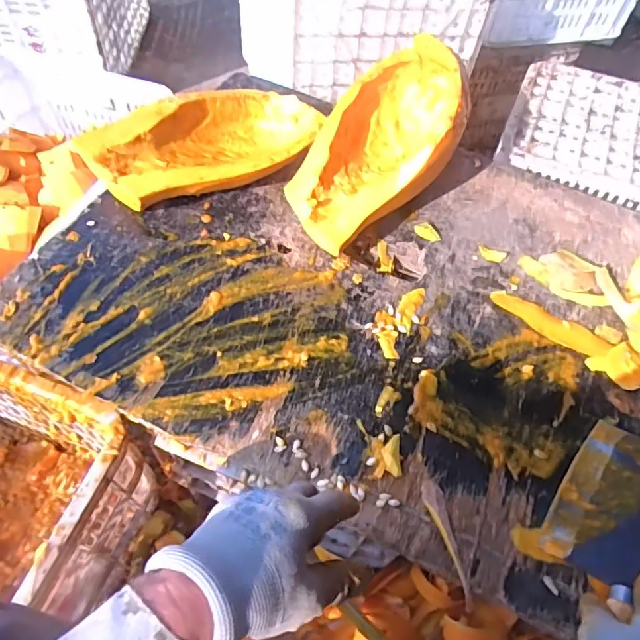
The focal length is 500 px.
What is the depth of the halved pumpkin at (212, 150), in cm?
68.6
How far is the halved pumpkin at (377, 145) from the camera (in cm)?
68.0
